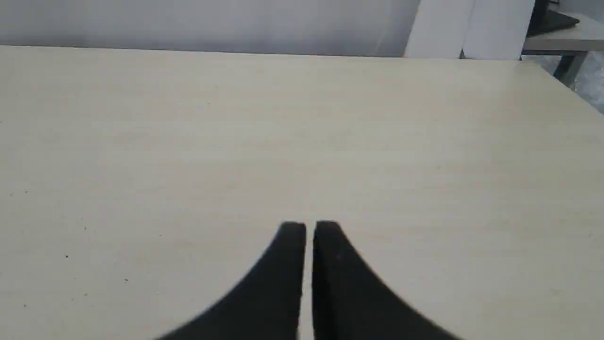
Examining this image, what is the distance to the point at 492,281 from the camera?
32.9 cm

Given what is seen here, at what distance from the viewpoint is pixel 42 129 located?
1.463ft

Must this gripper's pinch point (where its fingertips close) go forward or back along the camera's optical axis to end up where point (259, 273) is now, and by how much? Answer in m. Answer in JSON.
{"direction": "back", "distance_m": 0.035}

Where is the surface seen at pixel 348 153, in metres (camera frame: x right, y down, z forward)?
(0.049, -0.007, 0.457)

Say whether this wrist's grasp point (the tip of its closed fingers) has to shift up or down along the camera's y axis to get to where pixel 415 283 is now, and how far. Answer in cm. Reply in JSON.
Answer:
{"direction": "down", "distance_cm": 6.7}

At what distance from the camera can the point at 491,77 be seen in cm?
67.1

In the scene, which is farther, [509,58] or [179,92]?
[509,58]

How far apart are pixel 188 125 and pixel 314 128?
0.472 ft

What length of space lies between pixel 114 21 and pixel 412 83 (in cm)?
46.4

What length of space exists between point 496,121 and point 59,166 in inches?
19.84

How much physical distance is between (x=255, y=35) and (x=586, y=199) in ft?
1.673

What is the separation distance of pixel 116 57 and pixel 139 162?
0.879 feet

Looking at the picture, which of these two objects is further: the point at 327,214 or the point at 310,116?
the point at 310,116

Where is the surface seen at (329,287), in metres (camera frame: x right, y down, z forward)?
(0.005, 0.025, 0.082)

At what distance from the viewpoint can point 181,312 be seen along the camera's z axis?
0.284 metres

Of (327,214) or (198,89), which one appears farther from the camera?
(198,89)

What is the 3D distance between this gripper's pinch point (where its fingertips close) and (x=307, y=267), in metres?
0.010

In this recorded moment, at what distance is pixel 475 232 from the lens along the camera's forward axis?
1.220ft

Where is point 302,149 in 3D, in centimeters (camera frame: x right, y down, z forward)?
(0.0, -1.1, 45.6)

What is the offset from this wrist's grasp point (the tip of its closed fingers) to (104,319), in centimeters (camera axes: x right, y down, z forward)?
(-13.0, 7.7, 15.4)

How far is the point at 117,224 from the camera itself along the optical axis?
34.4 centimetres

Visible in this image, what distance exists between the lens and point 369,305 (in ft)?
0.241

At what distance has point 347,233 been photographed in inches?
14.09

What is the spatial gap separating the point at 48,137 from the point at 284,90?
27.9 centimetres

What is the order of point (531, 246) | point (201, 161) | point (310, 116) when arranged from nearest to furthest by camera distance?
point (531, 246) < point (201, 161) < point (310, 116)

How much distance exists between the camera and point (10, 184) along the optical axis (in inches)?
14.63

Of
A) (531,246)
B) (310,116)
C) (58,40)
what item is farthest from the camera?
(58,40)
